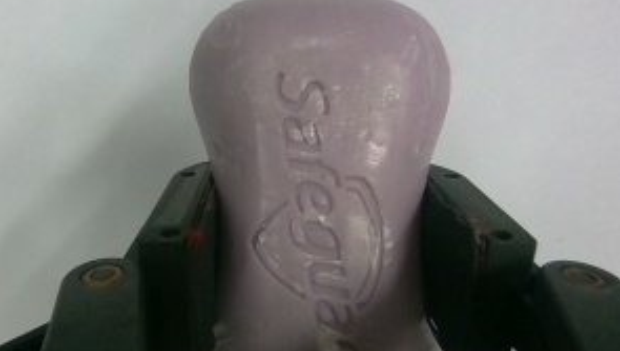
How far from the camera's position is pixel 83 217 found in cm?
16.5

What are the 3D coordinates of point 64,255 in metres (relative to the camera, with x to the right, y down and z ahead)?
(-0.092, 0.030, 0.163)

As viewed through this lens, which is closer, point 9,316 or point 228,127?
point 228,127

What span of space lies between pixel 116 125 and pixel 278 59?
120 millimetres

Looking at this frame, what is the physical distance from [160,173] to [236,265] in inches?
4.15

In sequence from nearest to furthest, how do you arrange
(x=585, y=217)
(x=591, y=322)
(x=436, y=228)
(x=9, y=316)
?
(x=591, y=322)
(x=436, y=228)
(x=9, y=316)
(x=585, y=217)

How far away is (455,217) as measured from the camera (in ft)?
0.243

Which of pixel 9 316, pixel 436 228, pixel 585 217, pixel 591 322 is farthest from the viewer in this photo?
pixel 585 217

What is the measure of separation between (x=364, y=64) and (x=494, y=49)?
0.132m

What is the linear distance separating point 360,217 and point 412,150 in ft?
0.045

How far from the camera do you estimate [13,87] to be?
166mm

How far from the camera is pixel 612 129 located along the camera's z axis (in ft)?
0.603

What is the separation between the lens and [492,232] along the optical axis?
0.069m

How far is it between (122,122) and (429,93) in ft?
0.429

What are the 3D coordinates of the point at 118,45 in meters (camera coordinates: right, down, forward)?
(-0.074, -0.050, 0.171)

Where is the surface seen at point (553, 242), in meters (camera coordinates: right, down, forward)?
(0.092, 0.025, 0.179)

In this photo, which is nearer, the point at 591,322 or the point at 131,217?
the point at 591,322

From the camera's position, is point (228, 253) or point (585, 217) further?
point (585, 217)

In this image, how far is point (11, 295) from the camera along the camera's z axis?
0.526ft

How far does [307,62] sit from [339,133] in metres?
0.012

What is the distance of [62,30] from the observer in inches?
6.67

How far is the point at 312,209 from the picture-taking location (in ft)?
0.229

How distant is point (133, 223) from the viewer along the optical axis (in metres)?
0.166
